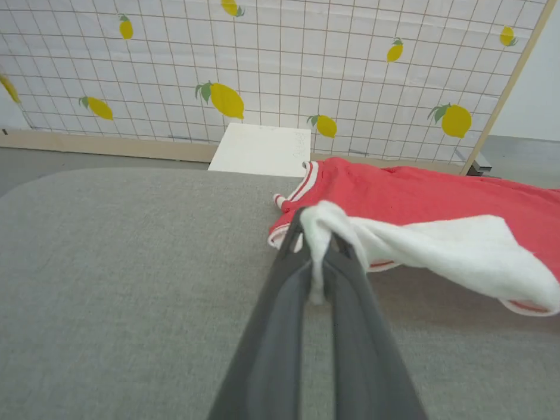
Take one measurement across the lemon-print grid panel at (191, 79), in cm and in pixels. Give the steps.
Actual size ~ 122.2 cm
Endpoints: (11, 79), (508, 79)
Size in pixels = 508 - 11 = 497 px
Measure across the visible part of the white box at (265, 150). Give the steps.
Actual size ~ 22.1 cm
Endpoints: (218, 146), (310, 154)
Size in pixels = sqrt((310 - 218)**2 + (154 - 146)**2) = 92 px
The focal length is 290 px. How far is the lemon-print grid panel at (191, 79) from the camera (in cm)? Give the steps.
Distance from the camera = focal length * actual size / size in pixels = 290 * 122.2 / 497 = 71.3 cm
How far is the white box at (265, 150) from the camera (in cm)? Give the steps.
Distance from the camera = focal length * actual size / size in pixels = 290 * 22.1 / 92 = 69.7 cm
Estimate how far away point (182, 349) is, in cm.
16.2
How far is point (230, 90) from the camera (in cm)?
71.4
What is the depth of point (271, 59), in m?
0.660
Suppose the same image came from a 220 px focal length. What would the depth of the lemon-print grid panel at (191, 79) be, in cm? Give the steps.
Distance from the camera = focal length * actual size / size in pixels = 220 * 122.2 / 497 = 54.1 cm
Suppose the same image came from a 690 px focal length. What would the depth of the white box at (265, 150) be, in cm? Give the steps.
Distance from the camera = focal length * actual size / size in pixels = 690 * 22.1 / 92 = 165.8 cm
